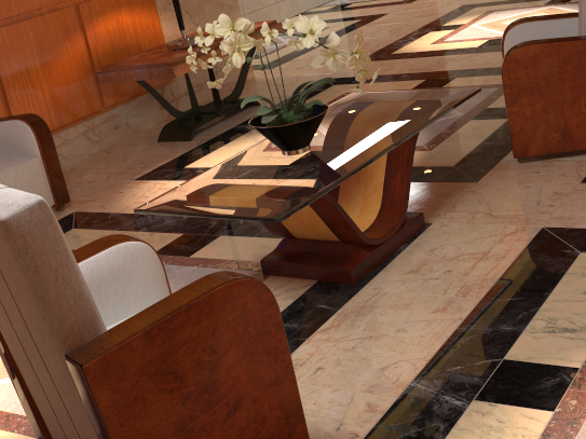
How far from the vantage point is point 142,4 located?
709 centimetres

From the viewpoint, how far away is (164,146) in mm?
6597

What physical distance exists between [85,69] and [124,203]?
1.58m

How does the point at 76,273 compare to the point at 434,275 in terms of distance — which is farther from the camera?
the point at 434,275

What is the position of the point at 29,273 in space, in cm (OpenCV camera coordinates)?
(-62, 12, 228)

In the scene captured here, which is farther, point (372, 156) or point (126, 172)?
point (126, 172)

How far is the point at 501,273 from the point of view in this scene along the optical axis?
3.61m

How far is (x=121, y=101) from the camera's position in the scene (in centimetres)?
698

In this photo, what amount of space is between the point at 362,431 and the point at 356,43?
57.9 inches

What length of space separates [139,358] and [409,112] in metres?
2.14

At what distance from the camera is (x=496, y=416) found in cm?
275

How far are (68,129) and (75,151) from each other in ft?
0.53

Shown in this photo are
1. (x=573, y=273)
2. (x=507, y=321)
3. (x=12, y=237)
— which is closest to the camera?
(x=12, y=237)

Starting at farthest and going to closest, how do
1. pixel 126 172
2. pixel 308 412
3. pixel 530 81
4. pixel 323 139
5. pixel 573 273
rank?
pixel 126 172 → pixel 530 81 → pixel 323 139 → pixel 573 273 → pixel 308 412

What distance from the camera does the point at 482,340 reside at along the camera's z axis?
3.17 m

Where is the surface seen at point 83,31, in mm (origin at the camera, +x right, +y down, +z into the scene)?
(-1472, -1318, 6651)

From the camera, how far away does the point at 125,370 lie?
7.72ft

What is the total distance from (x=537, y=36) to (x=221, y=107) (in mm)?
2598

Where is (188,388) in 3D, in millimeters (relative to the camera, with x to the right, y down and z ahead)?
(-264, 426, 2471)

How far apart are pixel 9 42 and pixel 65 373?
4.18m

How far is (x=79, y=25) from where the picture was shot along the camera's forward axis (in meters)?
6.62

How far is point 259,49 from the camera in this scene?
12.2 ft
